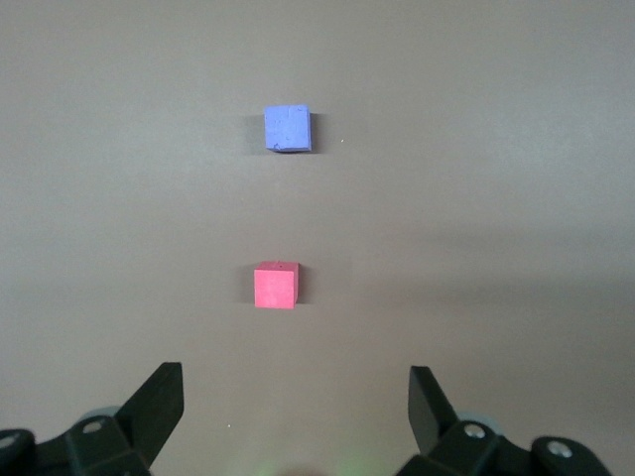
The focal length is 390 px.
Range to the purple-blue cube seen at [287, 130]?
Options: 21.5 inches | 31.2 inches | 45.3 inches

21.5 inches

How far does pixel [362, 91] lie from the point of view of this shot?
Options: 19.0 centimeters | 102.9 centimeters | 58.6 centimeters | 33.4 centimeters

58.6 centimeters

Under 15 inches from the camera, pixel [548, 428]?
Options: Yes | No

No

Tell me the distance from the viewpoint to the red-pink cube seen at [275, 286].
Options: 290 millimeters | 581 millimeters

581 millimeters

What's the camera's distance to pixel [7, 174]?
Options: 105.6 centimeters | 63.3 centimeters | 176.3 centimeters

63.3 centimeters

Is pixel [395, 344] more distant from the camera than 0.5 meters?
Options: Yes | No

Yes

